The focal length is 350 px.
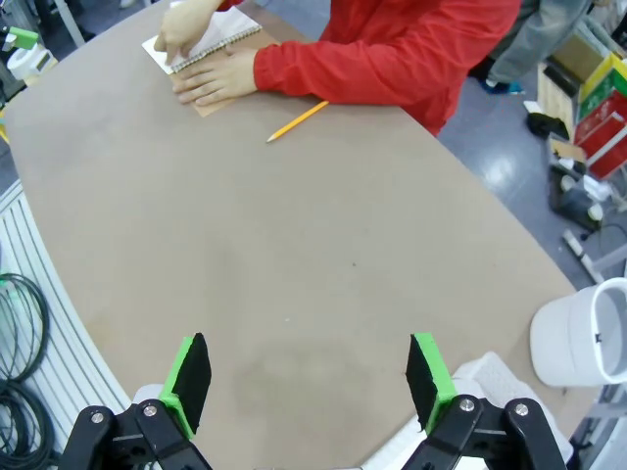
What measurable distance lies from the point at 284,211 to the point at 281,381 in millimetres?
227

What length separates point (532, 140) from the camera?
1.722m

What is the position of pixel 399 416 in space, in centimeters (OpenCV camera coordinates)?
(10.8, 22.0, 40.3)

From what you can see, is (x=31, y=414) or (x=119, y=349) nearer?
(x=119, y=349)

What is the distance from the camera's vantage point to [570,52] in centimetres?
180.3

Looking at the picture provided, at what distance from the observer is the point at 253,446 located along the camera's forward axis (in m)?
0.381

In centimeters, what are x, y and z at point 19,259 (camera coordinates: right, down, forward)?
(-63.5, 3.7, 57.4)

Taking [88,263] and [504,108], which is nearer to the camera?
[88,263]

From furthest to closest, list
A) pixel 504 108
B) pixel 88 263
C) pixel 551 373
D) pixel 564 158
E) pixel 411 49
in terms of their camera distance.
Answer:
pixel 504 108, pixel 564 158, pixel 411 49, pixel 88 263, pixel 551 373

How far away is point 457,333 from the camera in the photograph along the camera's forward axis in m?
0.443

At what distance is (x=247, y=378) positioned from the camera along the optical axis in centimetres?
41.0

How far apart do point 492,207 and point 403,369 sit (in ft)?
0.952

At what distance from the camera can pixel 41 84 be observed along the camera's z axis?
558mm

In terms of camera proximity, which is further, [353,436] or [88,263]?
[88,263]

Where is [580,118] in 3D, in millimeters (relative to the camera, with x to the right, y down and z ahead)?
(1774, -826, 1781)

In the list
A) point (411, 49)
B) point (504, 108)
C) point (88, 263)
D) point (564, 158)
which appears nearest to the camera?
point (88, 263)

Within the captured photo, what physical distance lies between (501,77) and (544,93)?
18.38 inches

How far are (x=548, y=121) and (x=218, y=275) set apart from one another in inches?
82.68

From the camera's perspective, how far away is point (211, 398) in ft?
1.305

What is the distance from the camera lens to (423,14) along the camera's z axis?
1.669 feet

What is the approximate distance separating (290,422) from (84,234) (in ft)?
1.299

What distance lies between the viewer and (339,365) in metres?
0.422

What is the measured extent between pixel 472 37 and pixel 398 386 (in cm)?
51.8
